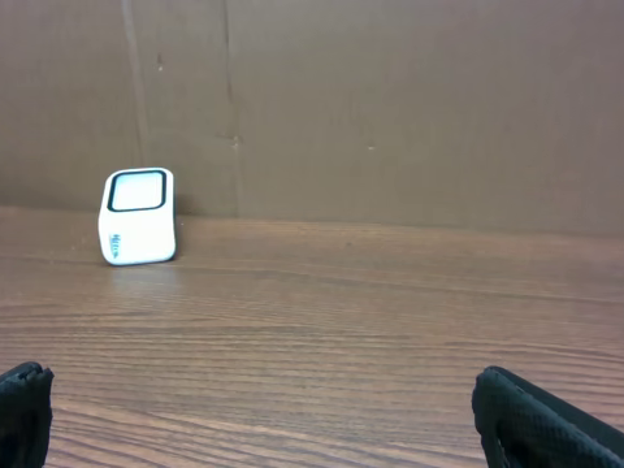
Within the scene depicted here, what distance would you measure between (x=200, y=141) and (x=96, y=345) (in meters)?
0.338

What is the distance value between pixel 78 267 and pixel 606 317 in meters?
0.585

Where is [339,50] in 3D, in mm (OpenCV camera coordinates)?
(34, -235, 540)

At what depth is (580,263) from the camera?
540 millimetres

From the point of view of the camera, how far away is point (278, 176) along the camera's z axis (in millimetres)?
620

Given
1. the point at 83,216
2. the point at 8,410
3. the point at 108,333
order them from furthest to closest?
the point at 83,216 > the point at 108,333 > the point at 8,410

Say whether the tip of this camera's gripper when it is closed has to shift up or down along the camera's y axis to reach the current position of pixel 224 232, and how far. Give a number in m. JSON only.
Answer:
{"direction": "up", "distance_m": 0.037}

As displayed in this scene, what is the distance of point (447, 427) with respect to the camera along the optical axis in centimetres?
31.2

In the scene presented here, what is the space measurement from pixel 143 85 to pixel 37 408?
23.16 inches

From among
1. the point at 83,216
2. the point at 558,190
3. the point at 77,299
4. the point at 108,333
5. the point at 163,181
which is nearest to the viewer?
the point at 108,333

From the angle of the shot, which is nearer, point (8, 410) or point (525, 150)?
point (8, 410)

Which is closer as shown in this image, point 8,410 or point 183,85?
point 8,410

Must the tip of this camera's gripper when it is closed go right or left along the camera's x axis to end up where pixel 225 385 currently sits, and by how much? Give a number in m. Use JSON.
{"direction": "left", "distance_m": 0.062}

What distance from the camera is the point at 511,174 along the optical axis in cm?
58.5

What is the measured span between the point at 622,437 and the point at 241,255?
49.2cm

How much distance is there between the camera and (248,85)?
22.44 inches

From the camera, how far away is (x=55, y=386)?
12.89 inches

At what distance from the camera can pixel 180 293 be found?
45.7 cm

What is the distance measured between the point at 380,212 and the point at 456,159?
125 mm

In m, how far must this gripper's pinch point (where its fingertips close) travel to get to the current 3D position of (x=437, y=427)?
0.261

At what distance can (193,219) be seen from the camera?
2.110ft

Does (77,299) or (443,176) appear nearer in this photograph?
(77,299)

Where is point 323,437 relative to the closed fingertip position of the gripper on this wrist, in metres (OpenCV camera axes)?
(0.016, 0.109, 0.205)

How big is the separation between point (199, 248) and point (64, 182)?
0.995 feet

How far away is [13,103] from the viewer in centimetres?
61.5

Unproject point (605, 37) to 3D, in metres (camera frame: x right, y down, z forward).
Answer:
(0.333, -0.225, 0.510)

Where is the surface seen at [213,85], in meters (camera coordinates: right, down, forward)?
(-0.137, -0.207, 0.574)
